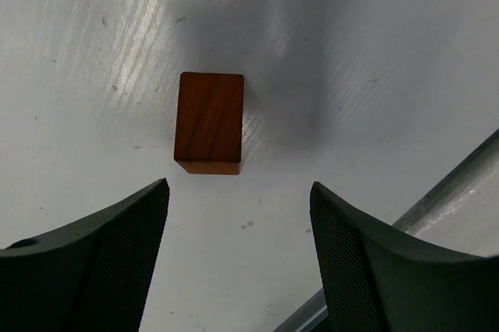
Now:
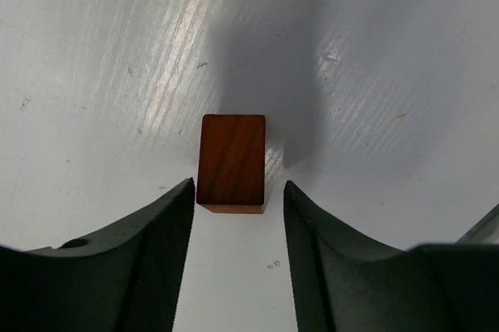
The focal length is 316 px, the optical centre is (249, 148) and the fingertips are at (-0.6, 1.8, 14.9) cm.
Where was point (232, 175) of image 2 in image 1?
[210, 133]
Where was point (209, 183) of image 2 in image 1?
[187, 140]
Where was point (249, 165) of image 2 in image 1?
[228, 123]
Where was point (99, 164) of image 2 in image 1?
[71, 121]
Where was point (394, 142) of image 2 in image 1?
[367, 106]
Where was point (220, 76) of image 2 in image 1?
[198, 32]
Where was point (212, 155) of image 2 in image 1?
[190, 113]
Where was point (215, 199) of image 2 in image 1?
[192, 156]
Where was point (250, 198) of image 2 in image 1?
[228, 155]
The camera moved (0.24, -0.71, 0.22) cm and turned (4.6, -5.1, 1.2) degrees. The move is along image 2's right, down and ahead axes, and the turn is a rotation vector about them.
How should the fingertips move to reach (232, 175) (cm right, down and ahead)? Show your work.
Same point in image 1: (210, 133)
Lens distortion: small
Without the rotation = (210, 133) rotated by (-4.6, 5.1, -1.2) degrees = (238, 159)
Shift in y = 159 - 175 = -16 px
Pixels from centre = 159 - 148 = 11 px
Depth = (focal length * move down - pixels from centre * move ahead) / shift = (316 * (-0.71) - 11 * 0.22) / (-16) = (-224.36 - 2.42) / (-16) = -226.78 / (-16) = 14.2 cm
Right of the camera = (x - centre x) * depth / focal length = (232 - 249) * 14.2 / 316 = -0.8 cm
Down from the camera = (y - centre y) * depth / focal length = (175 - 148) * 14.2 / 316 = 1.2 cm
From the fingertips = (right, down, depth) - fingertips = (-0.8, 1.2, 14.2) - (-0.6, 1.8, 14.9) = (-0.2, -0.6, -0.7) cm
Between the fingers? yes
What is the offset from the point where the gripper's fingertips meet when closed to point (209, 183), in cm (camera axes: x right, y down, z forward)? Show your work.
Same point in image 1: (187, 140)
Lens distortion: small
Without the rotation = (187, 140) rotated by (-4.6, 5.1, -1.2) degrees = (216, 166)
Shift in y = 166 - 183 = -17 px
Pixels from centre = 166 - 148 = 18 px
Depth = (focal length * move down - pixels from centre * move ahead) / shift = (316 * (-0.71) - 18 * 0.22) / (-17) = (-224.36 - 3.96) / (-17) = -228.32 / (-17) = 13.4 cm
Right of the camera = (x - centre x) * depth / focal length = (209 - 249) * 13.4 / 316 = -1.7 cm
Down from the camera = (y - centre y) * depth / focal length = (183 - 148) * 13.4 / 316 = 1.5 cm
From the fingertips = (right, down, depth) - fingertips = (-1.7, 1.5, 13.4) - (-0.6, 1.8, 14.9) = (-1.1, -0.3, -1.5) cm
Between the fingers? maybe
